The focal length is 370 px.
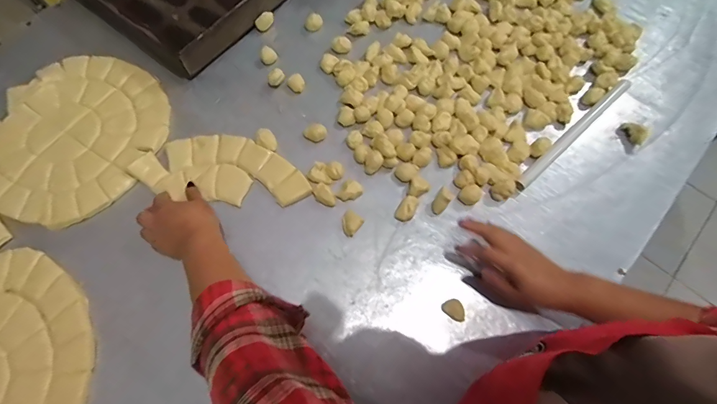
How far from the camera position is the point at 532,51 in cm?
67.0

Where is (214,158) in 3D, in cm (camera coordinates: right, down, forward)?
(-23.2, -7.0, 59.3)

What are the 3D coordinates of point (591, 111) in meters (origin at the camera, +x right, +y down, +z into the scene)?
(0.397, -0.154, 0.627)

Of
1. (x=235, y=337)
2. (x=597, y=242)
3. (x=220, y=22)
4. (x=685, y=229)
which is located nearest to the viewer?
(x=235, y=337)

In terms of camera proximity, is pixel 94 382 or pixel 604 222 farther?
pixel 604 222

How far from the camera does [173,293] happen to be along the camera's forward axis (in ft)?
1.693

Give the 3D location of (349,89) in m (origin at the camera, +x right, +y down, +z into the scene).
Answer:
(-0.016, -0.196, 0.639)

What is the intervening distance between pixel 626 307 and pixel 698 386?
0.299m

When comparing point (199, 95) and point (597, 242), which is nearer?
point (597, 242)

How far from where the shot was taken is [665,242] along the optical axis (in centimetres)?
145.5

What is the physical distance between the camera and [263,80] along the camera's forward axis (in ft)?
2.148

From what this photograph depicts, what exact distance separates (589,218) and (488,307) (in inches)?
8.73

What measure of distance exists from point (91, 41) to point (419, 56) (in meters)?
0.625

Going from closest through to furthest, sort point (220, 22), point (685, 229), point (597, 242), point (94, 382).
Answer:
point (94, 382) < point (597, 242) < point (220, 22) < point (685, 229)

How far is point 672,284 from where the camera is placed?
138.1cm

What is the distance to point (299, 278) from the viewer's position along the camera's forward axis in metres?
0.536

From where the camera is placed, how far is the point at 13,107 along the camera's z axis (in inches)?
24.62

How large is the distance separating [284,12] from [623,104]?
2.094ft

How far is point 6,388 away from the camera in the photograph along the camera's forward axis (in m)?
0.484

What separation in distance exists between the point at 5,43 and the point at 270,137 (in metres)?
0.571

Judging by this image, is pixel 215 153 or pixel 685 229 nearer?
pixel 215 153

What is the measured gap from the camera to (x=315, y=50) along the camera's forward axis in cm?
68.2

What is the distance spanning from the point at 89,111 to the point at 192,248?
0.374m
